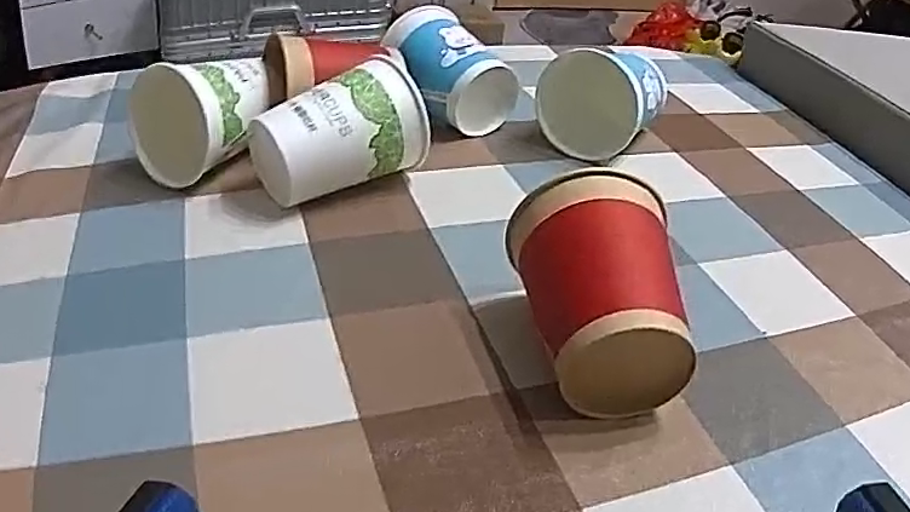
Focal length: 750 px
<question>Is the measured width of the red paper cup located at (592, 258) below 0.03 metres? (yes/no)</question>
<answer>No.</answer>
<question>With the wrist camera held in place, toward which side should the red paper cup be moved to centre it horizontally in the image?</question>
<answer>Left.</answer>
